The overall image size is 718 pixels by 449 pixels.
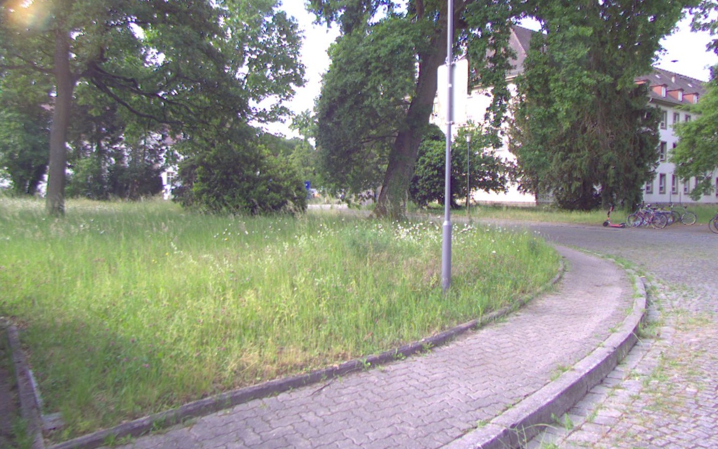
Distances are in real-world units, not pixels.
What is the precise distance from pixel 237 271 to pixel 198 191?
2065cm

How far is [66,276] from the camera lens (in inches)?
246

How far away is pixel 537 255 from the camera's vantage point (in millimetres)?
10409

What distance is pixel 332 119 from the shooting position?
59.2 feet

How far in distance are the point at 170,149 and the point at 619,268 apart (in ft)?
123

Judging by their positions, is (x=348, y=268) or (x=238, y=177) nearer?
(x=348, y=268)

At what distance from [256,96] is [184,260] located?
135ft

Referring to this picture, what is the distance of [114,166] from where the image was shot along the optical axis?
39.6m

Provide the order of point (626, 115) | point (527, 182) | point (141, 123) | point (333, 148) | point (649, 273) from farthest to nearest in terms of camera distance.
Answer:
point (527, 182) → point (626, 115) → point (141, 123) → point (333, 148) → point (649, 273)

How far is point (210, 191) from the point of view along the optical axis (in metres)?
24.6

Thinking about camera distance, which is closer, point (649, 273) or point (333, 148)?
point (649, 273)

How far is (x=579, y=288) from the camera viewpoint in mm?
8677

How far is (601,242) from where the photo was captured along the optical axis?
1782cm

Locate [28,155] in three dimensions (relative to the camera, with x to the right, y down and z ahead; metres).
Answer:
(-24.79, -4.92, 38.71)

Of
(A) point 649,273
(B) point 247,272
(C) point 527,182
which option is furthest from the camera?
(C) point 527,182

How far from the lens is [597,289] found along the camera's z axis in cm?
862

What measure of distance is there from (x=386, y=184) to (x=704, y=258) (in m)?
10.6

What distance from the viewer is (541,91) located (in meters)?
15.2

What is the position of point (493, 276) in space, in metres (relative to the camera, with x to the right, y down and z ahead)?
(1.87, 0.69, 7.61)

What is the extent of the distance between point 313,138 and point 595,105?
19854mm

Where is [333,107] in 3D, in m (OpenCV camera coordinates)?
(-0.90, -3.82, 18.00)

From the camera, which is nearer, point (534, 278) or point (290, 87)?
point (534, 278)

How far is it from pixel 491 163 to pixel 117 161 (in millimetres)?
30131
